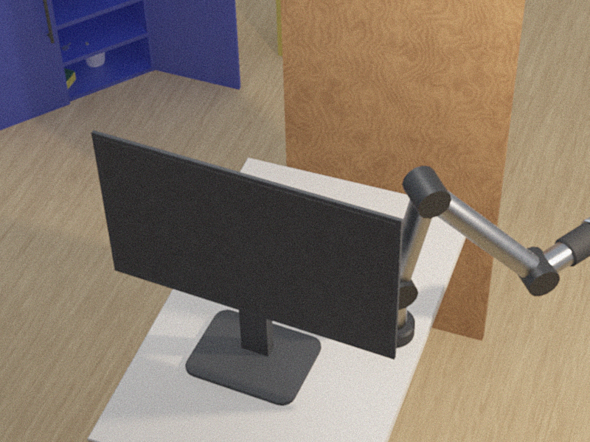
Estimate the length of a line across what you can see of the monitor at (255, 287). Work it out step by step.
Physical size ≈ 55.3 cm
Opposite edges: (110, 246), (397, 328)
Size in the image = √((397 − 110)² + (328 − 246)²) = 298 px
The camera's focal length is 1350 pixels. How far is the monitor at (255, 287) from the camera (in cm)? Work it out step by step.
Distance = focal length × physical size / size in the image = 1350 × 55.3 / 298 = 250.5 cm
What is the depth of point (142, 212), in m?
2.35
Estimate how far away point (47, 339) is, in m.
3.47
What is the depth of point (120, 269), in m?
2.49
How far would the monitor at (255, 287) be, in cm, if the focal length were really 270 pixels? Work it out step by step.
Distance = focal length × physical size / size in the image = 270 × 55.3 / 298 = 50.1 cm
